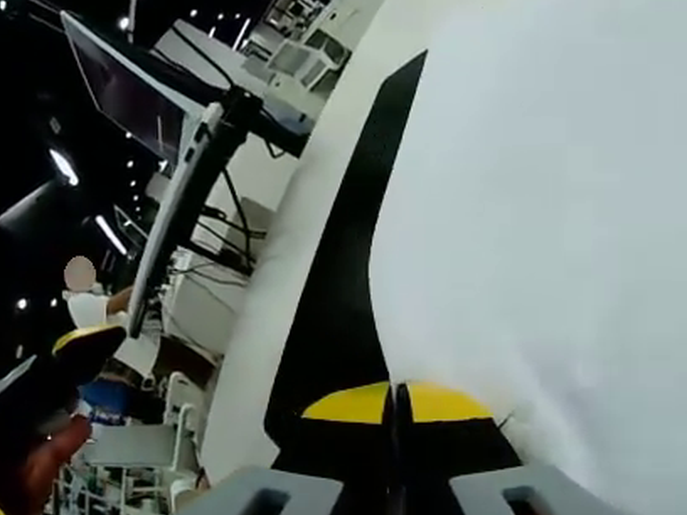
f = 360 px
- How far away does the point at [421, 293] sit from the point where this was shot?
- About 14.4 centimetres.
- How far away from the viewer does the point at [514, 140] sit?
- About 12.9 centimetres.
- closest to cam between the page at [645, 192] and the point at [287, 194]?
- The page at [645, 192].
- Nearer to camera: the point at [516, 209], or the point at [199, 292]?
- The point at [516, 209].
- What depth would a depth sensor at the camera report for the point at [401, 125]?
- About 23.8 centimetres.
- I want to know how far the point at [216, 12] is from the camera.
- About 431.1 centimetres.
